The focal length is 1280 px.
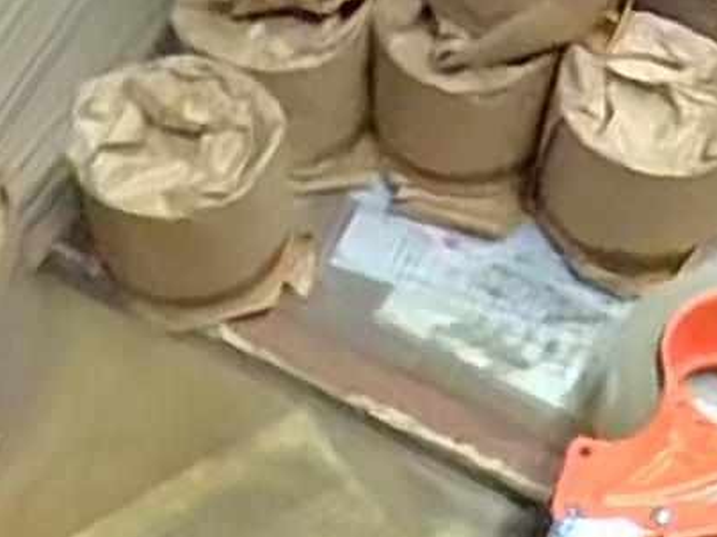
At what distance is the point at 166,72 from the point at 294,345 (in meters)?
0.138

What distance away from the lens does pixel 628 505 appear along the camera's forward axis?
47.8 cm

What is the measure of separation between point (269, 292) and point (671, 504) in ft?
0.724

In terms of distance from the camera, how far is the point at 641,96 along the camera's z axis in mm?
583

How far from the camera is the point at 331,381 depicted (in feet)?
1.911

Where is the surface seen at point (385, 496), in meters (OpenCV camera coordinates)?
(0.011, 0.098, 0.549)

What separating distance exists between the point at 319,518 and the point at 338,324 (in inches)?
3.91

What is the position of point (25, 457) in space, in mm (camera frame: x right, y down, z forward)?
(-145, 83, 556)

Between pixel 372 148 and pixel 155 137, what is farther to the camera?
pixel 372 148

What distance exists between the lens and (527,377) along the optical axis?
1.918 ft

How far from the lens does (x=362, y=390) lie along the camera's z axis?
0.579 m

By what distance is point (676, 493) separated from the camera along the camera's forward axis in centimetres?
48.1

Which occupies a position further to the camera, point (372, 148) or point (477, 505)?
point (372, 148)

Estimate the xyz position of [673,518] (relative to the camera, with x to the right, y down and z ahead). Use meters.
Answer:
(0.117, 0.093, 0.475)

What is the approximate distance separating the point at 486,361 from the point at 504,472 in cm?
5.8

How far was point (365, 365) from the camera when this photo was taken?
587 millimetres

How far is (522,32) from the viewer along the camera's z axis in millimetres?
577

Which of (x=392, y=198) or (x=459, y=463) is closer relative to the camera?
(x=459, y=463)

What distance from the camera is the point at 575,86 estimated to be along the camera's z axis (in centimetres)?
58.0

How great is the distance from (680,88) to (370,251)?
0.165m
